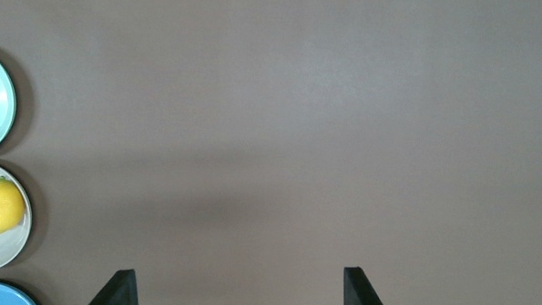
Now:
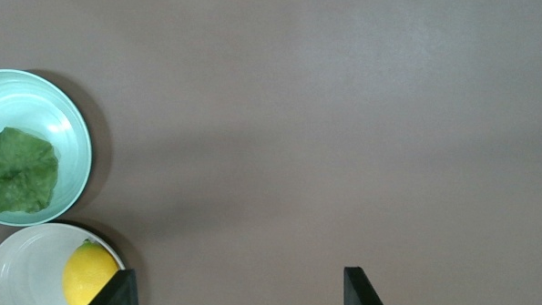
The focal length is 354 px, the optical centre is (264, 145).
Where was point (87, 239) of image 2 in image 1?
[3, 176]
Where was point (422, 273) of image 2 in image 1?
[254, 238]
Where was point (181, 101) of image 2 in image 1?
[90, 82]
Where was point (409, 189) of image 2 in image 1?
[250, 171]
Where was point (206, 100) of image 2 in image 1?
[108, 84]
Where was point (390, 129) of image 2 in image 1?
[240, 124]
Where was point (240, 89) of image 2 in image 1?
[133, 79]
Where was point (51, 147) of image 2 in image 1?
out of view
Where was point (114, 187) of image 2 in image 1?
[31, 140]
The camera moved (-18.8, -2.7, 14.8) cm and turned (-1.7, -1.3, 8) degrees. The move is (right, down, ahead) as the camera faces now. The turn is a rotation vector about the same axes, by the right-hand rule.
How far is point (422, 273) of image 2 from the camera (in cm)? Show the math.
In image 1: (254, 238)
Lens distortion: small
Without the rotation = (254, 238) rotated by (1.7, 1.3, -8) degrees = (274, 227)
Parallax in x = 274 - 422 = -148 px
Pixels from centre = 274 - 264 = 10 px
Depth = (focal length * move right - pixels from centre * move ahead) / parallax = (354 * (-18.8) - 10 * 14.8) / (-148) = (-6655.2 - 148) / (-148) = -6803.2 / (-148) = 46.0 cm
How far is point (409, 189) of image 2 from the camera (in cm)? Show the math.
In image 1: (250, 171)
Lens distortion: small
Without the rotation = (250, 171) rotated by (1.7, 1.3, -8) degrees = (261, 162)
Parallax in x = 261 - 409 = -148 px
Pixels from centre = 261 - 264 = -3 px
Depth = (focal length * move right - pixels from centre * move ahead) / parallax = (354 * (-18.8) - (-3) * 14.8) / (-148) = (-6655.2 - (-44.4)) / (-148) = -6610.8 / (-148) = 44.7 cm
